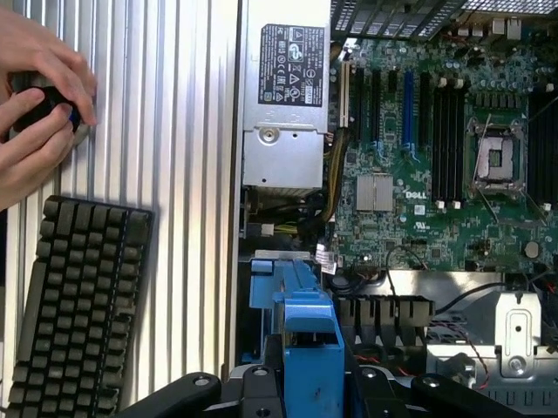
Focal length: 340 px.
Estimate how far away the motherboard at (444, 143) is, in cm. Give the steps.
Physical size: about 28.6 cm
Opposite edges: (444, 38), (444, 270)
Apparent size = 270 - 38 = 232 px
Depth = focal length * physical size / apparent size = 340 * 28.6 / 232 = 41.9 cm
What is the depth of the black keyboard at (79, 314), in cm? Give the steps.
Physical size: about 11.8 cm
Opposite edges: (26, 304), (131, 324)
Apparent size = sqrt((131 - 26)^2 + (324 - 304)^2) = 107 px
Depth = focal length * physical size / apparent size = 340 * 11.8 / 107 = 37.5 cm
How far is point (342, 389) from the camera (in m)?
0.10
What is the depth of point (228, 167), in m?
0.43
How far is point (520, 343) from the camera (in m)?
0.34
